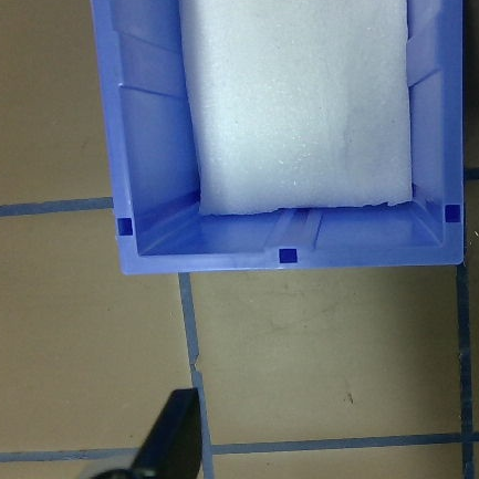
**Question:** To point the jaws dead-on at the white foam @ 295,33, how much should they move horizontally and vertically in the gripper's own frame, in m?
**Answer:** 0.027 m left; 0.166 m up

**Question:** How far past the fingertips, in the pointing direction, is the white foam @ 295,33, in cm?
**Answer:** about 23.8 cm

